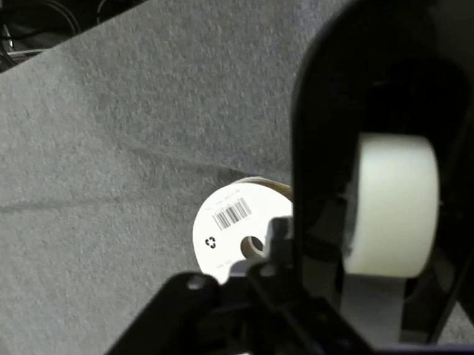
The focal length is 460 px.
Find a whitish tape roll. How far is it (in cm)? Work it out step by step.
Pixel: (394, 190)
Edge pixels: (385, 276), (400, 135)
Span in pixels = √((400 − 385)² + (276 − 135)²) = 142 px
Real span ≈ 4.0 cm
Distance = focal length × real span / span in pixels = 460 × 4.0 / 142 = 13.0 cm
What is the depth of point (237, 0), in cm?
32.0
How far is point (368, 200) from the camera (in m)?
0.120
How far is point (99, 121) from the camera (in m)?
0.387
